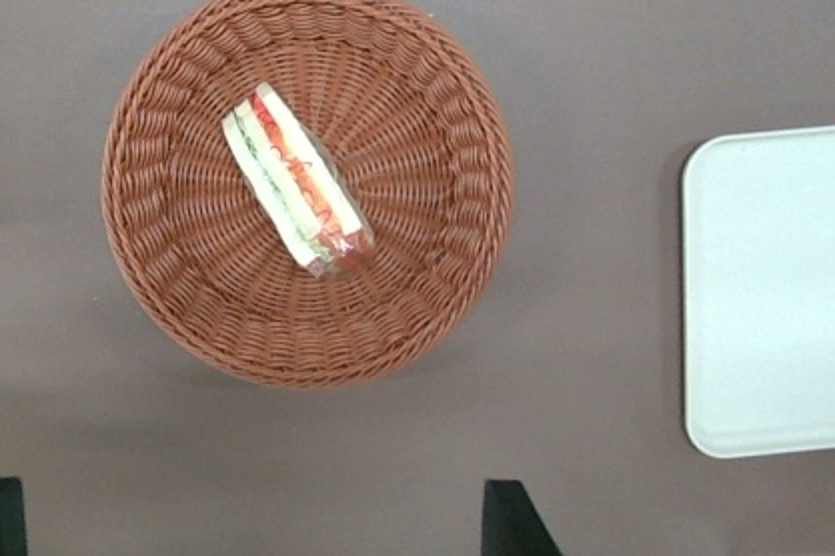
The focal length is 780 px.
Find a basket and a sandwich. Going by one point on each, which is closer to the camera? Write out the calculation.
Basket: pixel (173, 263), depth ≈ 59.6 cm
Sandwich: pixel (295, 181), depth ≈ 50.8 cm
Depths: 50.8 < 59.6
Closer to the camera: sandwich
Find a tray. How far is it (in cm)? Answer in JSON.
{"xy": [823, 283], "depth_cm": 62.2}
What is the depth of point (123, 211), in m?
0.563
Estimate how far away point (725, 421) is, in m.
0.641
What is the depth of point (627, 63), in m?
0.595
